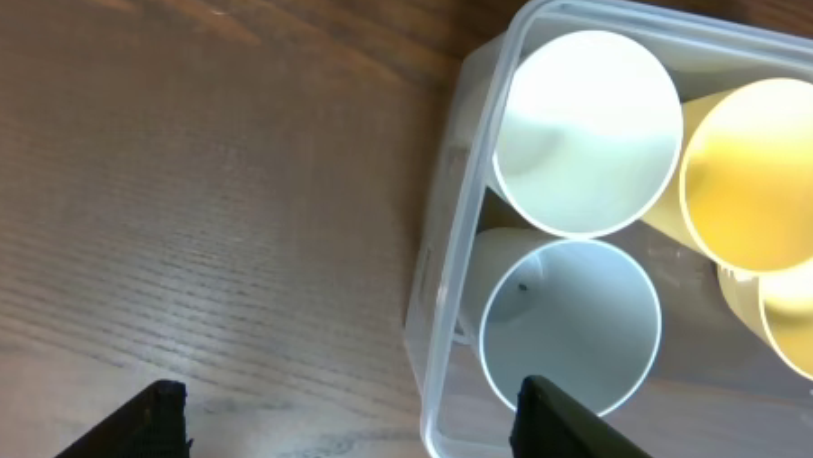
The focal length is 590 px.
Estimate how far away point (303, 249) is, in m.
0.31
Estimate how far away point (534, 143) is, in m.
0.30
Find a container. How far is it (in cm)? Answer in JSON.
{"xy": [792, 446], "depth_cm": 35.3}
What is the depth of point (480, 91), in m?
0.24
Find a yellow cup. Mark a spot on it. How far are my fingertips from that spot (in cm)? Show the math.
Where the fingertips would meet: pixel (331, 408), depth ≈ 9.5 cm
Yellow cup: pixel (756, 202), depth ≈ 25.5 cm
Ahead = object depth - fingertip depth = 25.5 - 9.5 = 16.0 cm
Right of the fingertips ≈ 18.5 cm
Down from the fingertips ≈ -3.3 cm
Distance = sqrt(ahead^2 + right^2 + down^2) = sqrt(16.0^2 + 18.5^2 + (-3.3)^2) = 24.7 cm
